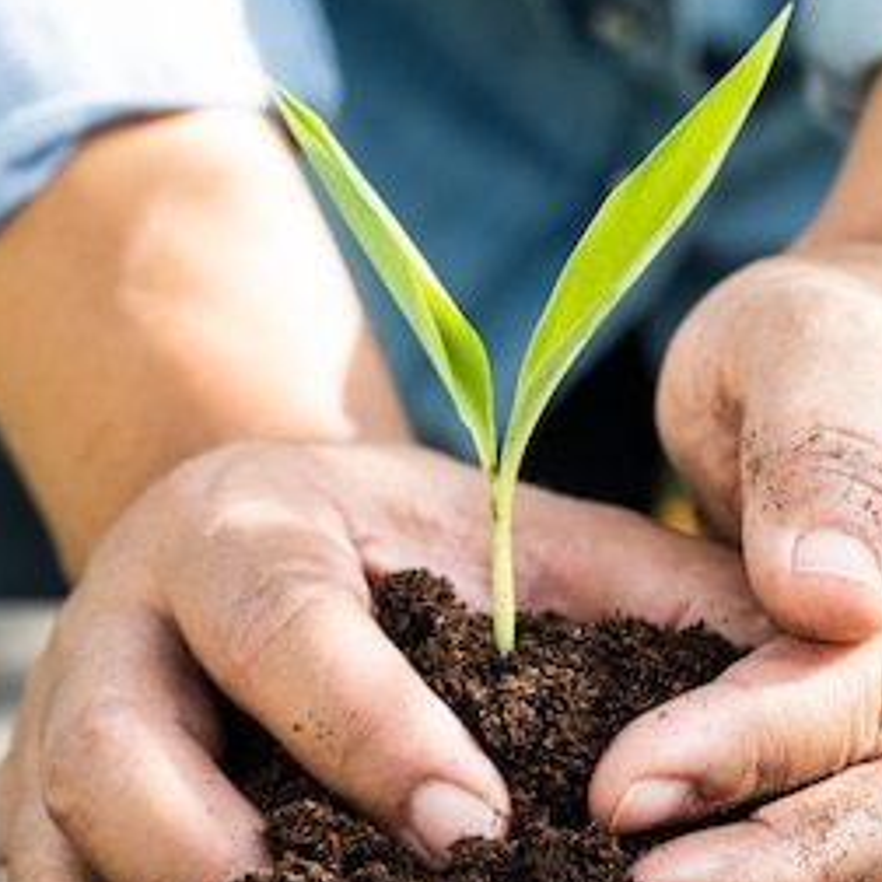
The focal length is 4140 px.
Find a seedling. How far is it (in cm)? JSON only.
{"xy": [568, 295], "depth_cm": 66.6}
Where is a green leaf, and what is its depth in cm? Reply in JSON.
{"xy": [635, 232], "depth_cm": 66.2}
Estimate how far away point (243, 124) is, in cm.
81.0
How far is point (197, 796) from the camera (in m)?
0.67
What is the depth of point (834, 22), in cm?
79.8
